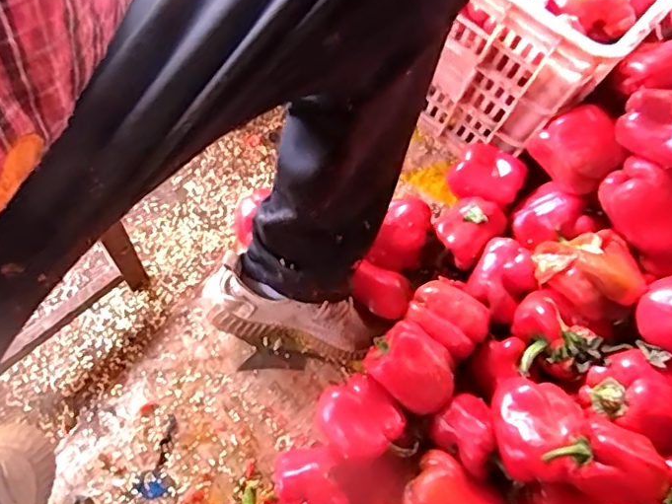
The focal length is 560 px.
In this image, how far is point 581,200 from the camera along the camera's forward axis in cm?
77.1

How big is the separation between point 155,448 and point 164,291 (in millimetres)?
201

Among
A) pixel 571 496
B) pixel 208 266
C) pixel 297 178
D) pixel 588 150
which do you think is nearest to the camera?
pixel 297 178

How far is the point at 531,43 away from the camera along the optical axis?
0.65 meters

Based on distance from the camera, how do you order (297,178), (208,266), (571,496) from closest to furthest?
(297,178) < (571,496) < (208,266)

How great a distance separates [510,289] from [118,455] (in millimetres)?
528

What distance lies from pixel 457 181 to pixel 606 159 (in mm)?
191

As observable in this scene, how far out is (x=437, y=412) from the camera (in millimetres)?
669

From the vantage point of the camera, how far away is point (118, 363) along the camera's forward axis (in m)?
0.70

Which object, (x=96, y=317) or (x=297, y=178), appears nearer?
(x=297, y=178)

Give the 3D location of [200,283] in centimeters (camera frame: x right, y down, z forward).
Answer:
(-18.7, 4.3, 75.7)

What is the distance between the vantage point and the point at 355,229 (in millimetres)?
639

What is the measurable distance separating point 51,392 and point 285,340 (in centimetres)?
30.3

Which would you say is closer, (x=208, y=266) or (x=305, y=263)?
(x=305, y=263)

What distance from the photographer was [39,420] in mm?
670

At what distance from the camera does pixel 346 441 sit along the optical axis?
628 mm

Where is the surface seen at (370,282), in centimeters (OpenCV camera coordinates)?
(4.0, 3.7, 69.9)

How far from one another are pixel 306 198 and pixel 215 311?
21.6cm

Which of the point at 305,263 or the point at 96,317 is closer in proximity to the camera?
the point at 305,263

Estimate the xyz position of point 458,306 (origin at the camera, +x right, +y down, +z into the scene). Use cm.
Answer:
(14.8, 6.6, 70.7)

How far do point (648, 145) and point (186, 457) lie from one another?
0.65 meters

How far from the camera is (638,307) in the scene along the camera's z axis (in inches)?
25.07

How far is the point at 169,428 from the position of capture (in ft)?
2.23
